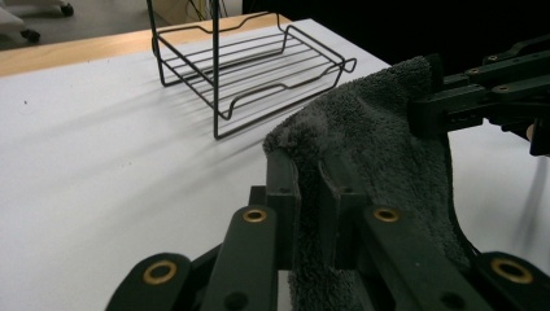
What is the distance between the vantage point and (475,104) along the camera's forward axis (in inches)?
6.11

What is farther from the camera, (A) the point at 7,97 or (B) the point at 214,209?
(A) the point at 7,97

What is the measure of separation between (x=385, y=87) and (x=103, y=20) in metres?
2.02

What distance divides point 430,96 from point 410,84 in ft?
0.04

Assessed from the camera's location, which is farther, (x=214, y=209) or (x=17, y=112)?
(x=17, y=112)

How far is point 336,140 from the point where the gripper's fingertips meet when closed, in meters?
0.02

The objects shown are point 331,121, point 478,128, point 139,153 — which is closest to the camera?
point 331,121

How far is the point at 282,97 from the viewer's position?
1.164 feet

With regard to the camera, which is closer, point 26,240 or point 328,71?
point 26,240

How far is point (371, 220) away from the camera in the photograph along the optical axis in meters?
0.07

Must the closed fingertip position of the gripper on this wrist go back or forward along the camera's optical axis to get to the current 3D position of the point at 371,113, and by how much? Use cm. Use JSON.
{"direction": "forward", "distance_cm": 3.5}

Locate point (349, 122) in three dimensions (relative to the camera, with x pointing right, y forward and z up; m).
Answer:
(0.035, 0.134, 0.016)

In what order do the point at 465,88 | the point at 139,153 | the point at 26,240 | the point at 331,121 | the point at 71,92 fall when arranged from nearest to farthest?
the point at 331,121 → the point at 465,88 → the point at 26,240 → the point at 139,153 → the point at 71,92

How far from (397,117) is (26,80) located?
0.36 meters

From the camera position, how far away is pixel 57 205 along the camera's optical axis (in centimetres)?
20.7

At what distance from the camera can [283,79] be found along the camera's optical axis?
38.7cm

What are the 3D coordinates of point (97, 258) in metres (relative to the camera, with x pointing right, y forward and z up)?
(-0.119, 0.187, -0.069)

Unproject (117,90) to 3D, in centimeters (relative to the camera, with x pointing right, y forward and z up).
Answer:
(-17.4, 30.9, 7.3)

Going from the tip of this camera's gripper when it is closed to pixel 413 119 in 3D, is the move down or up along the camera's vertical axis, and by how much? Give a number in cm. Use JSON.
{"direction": "up", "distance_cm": 2.8}

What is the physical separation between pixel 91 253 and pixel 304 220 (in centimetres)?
16.8

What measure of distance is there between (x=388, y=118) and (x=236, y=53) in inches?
12.18

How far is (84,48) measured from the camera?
0.38 meters

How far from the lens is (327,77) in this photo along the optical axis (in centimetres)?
41.1

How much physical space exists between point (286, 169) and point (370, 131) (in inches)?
2.89

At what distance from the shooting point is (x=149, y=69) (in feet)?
1.14

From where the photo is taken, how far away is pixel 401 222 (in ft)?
0.22

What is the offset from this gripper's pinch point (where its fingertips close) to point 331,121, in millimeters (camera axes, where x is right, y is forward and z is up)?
(15, 10, 23)
